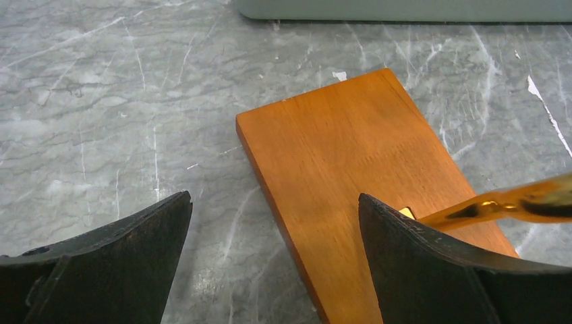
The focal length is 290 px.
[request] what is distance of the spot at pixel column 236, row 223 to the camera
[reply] approx. 6.9 inches
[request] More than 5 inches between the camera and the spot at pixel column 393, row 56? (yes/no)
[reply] yes
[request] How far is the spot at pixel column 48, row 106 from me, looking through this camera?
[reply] approx. 7.3 inches
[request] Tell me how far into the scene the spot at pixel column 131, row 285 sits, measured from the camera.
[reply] approx. 3.6 inches
